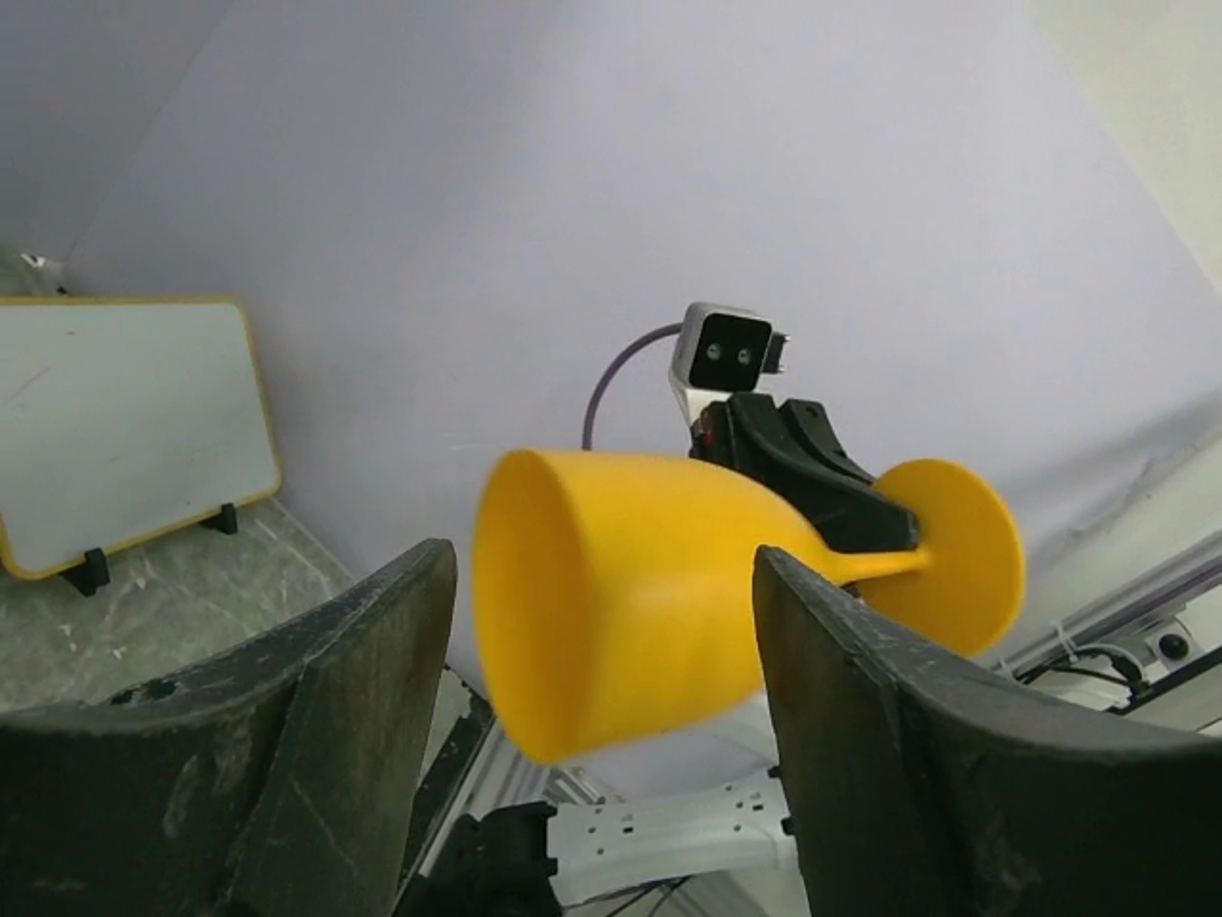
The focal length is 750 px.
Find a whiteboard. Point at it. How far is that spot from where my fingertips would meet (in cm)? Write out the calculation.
Where the fingertips would meet: at (615, 558), depth ≈ 14.9 cm
Whiteboard: at (134, 419), depth ≈ 65.5 cm
Ahead = object depth - fingertip depth = 65.5 - 14.9 = 50.6 cm
Right of the fingertips ≈ -42.1 cm
Down from the fingertips ≈ -5.8 cm
Straight-line distance = √(ahead² + right² + down²) = √(50.6² + (-42.1)² + (-5.8)²) = 66.1 cm
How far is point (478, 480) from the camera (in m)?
0.842
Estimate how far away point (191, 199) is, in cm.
79.2
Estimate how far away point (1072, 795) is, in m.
0.046
